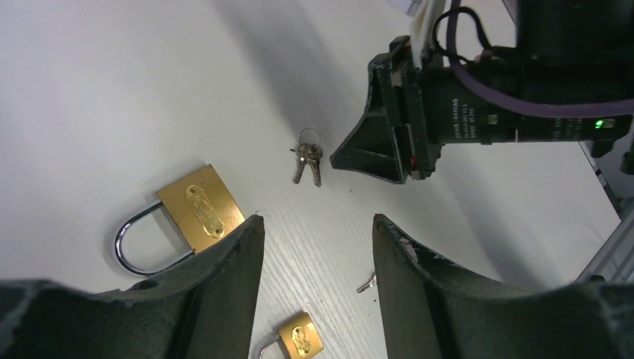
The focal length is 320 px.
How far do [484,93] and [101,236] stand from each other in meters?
0.295

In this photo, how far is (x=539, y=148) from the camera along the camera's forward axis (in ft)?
1.576

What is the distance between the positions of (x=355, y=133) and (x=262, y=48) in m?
0.147

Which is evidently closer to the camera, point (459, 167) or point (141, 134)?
point (141, 134)

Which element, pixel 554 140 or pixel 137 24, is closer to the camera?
pixel 554 140

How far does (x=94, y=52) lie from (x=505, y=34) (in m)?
0.542

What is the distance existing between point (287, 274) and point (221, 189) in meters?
0.100

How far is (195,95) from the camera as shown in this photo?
0.986 feet

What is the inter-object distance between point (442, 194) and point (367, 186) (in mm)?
105

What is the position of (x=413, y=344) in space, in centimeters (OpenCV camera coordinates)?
(2.4, 4.3, 8.4)

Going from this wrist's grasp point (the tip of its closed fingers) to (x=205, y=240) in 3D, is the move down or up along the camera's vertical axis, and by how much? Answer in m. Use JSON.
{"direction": "down", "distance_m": 0.031}

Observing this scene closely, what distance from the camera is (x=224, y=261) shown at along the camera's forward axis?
0.092m

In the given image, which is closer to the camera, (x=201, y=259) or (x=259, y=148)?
(x=201, y=259)

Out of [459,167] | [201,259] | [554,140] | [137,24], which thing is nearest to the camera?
[201,259]

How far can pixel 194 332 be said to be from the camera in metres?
0.066

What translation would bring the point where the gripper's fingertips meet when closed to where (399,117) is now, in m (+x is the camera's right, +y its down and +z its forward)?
(0.057, -0.063, 0.079)

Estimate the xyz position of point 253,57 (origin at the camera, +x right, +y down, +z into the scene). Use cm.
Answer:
(-7.0, -12.6, 33.0)

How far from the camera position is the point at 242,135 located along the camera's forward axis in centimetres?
31.0

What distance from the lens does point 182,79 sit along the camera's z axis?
299 millimetres

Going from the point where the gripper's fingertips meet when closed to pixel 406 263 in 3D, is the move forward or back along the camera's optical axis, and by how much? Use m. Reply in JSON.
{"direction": "back", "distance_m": 0.059}

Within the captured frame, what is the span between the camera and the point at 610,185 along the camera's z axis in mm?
572

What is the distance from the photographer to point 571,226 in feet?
1.554

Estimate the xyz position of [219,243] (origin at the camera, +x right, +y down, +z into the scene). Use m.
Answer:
(-0.034, 0.021, 0.108)

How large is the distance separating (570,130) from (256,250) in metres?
0.193

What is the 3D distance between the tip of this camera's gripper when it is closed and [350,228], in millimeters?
191

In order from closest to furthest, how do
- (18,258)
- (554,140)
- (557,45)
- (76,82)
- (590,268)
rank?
(557,45) → (554,140) → (18,258) → (76,82) → (590,268)

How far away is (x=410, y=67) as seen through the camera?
0.685 feet
